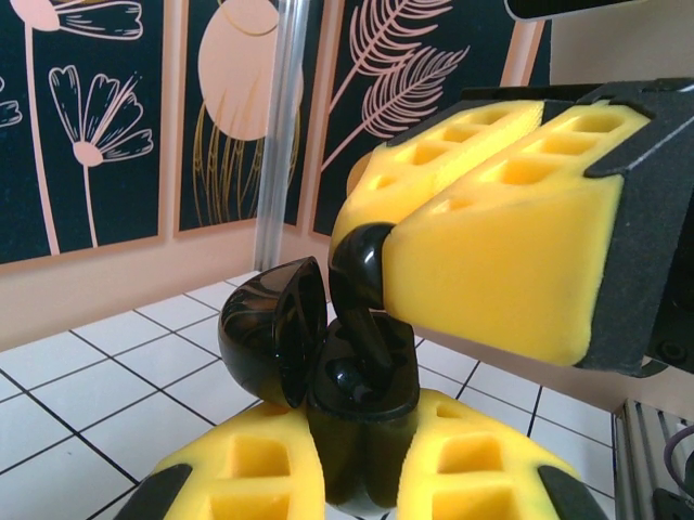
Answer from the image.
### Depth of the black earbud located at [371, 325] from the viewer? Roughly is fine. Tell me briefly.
Approximately 8 cm.

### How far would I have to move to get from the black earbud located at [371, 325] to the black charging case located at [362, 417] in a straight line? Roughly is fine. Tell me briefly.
~2 cm

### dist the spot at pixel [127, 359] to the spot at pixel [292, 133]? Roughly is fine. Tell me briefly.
About 54 cm apart.

